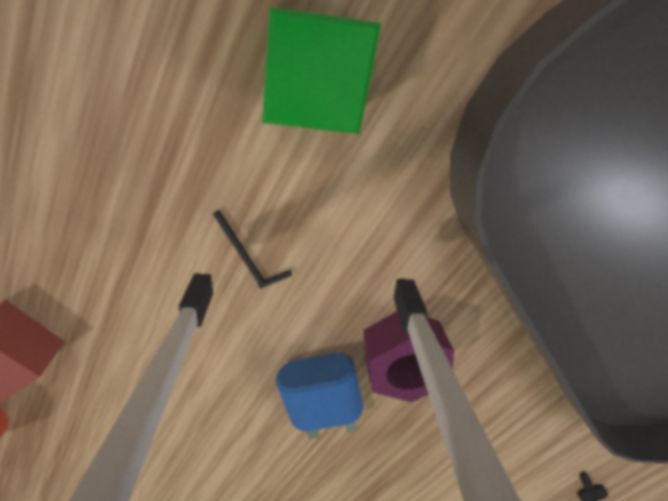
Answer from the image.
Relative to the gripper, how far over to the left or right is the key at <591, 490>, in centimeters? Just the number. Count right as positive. +20
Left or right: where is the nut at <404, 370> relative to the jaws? right
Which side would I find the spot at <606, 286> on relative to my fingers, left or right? right
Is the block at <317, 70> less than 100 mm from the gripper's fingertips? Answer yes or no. yes
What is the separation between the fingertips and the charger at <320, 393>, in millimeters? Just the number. 67
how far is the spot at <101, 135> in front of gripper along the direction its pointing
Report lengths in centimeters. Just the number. 2
